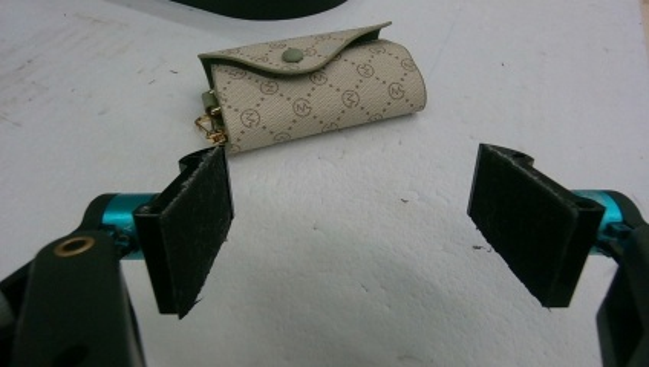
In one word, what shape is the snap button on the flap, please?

Round

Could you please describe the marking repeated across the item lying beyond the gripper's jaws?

It has a repeating pattern of dark circled letter-like emblems linked by dotted lines.

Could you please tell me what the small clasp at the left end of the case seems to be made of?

It seems to be made of shiny gold-coloured metal.

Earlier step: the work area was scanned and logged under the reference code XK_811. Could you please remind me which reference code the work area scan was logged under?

It was XK_811.

